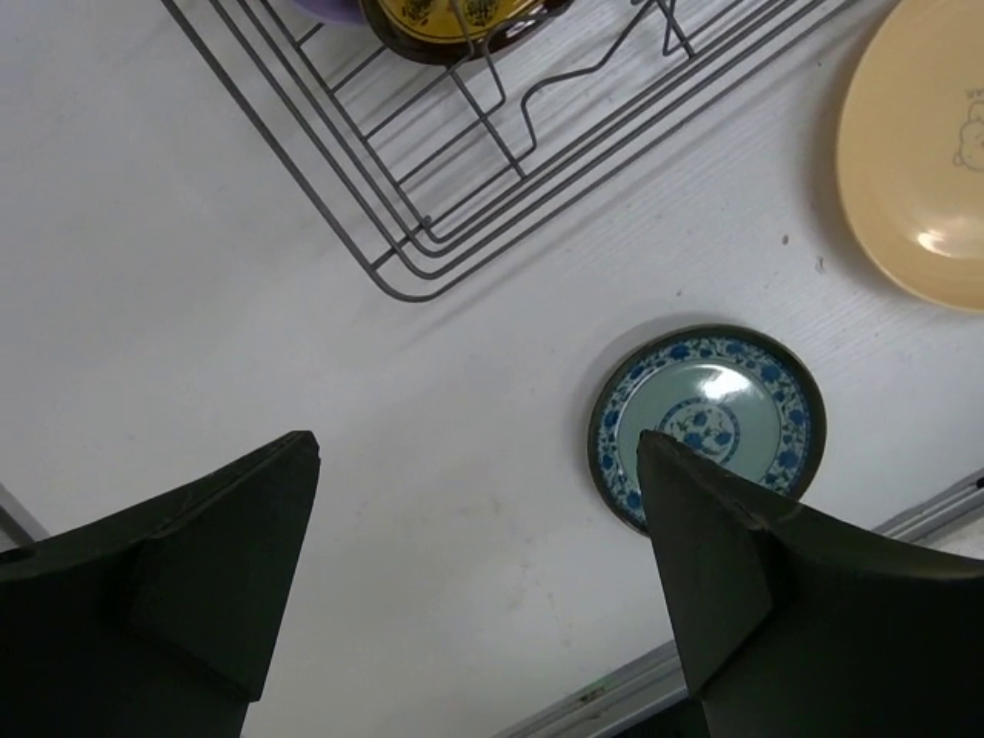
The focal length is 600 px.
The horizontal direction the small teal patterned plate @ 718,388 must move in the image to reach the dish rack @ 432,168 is left.
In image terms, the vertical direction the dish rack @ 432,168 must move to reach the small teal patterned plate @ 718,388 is down.
